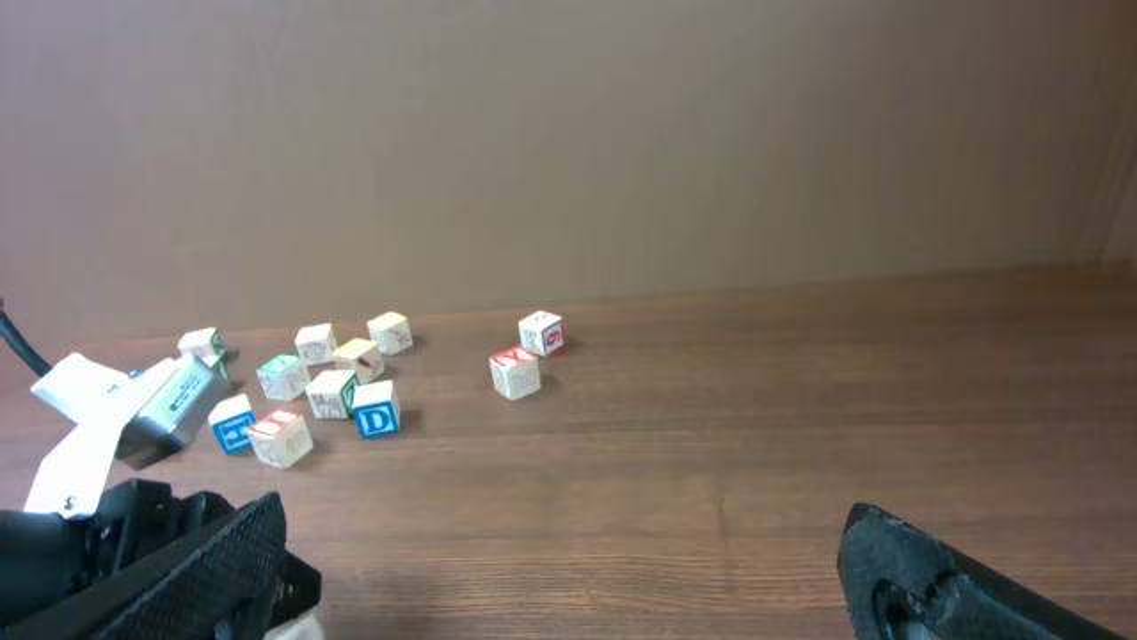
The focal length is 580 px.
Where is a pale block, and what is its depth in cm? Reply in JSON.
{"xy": [281, 374], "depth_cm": 49.9}
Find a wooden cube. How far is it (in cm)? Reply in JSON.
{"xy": [278, 434], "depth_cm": 41.4}
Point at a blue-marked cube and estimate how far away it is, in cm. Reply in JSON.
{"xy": [377, 400], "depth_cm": 43.7}
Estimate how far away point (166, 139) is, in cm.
58.0
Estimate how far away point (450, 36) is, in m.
0.526
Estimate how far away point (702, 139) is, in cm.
55.7
